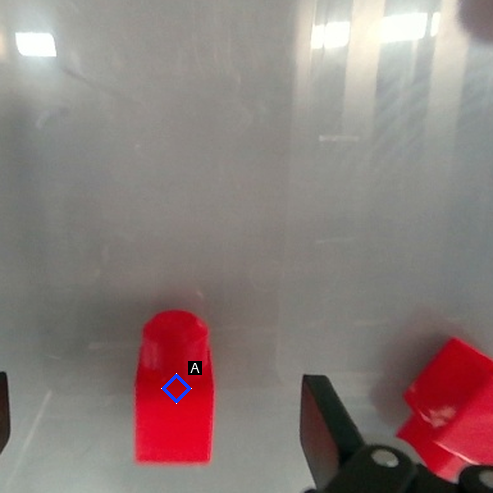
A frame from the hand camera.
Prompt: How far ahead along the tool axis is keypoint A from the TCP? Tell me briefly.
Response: Around 2.7 centimeters to go.

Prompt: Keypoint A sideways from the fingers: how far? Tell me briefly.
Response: Probably 0.6 centimeters right.

